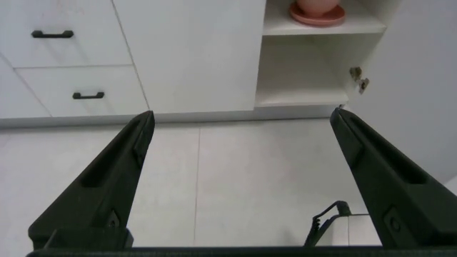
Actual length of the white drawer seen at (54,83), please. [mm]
I make the white drawer seen at (54,83) about 360 mm.
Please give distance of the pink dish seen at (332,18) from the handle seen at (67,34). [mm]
744 mm or so.
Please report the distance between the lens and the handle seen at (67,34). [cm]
Roughly 61.8 cm.
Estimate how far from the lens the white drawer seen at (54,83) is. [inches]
Somewhere near 29.6 in.
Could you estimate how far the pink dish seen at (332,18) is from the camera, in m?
About 0.689 m.
